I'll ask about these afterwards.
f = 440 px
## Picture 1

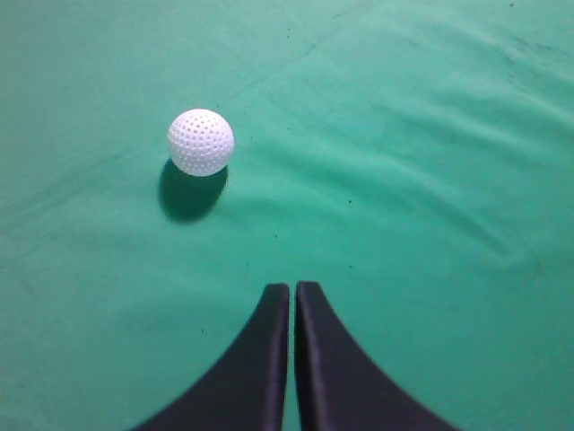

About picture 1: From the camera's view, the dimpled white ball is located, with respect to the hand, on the left.
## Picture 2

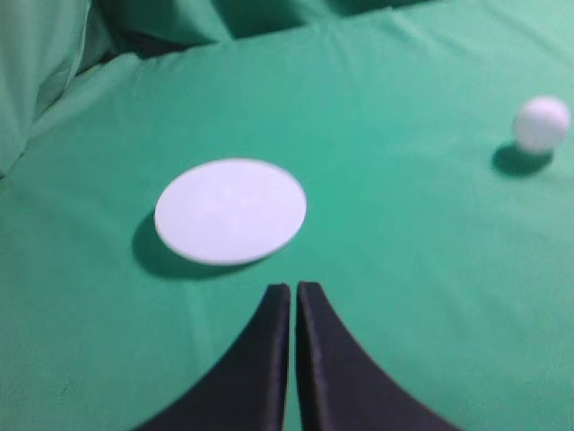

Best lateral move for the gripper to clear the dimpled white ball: left.
